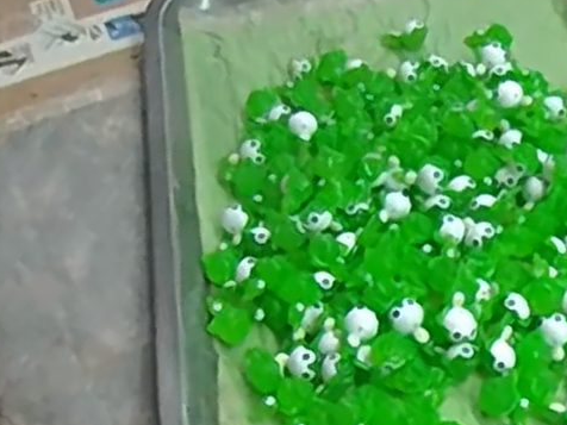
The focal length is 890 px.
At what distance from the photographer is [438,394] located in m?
0.38

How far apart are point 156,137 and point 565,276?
217mm

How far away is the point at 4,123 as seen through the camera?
0.51 metres

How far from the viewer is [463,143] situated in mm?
446

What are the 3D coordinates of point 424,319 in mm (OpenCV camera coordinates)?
(62, 47, 386)

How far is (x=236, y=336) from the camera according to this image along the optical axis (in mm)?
405

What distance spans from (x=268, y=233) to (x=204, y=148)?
0.08m

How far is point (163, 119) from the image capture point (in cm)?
47.6

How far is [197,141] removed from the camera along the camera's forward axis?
473 millimetres

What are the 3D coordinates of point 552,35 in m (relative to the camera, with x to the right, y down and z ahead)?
(0.156, -0.103, 0.507)

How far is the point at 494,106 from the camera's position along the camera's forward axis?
44.9cm

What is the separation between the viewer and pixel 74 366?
0.41m

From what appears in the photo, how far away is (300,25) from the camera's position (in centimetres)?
52.6

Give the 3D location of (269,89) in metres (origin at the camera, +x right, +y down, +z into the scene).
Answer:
(-0.007, -0.066, 0.485)

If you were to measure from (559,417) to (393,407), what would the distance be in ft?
0.23

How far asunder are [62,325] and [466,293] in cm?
18.4

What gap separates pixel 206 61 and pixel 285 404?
0.22m

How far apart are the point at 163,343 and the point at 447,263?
132 mm
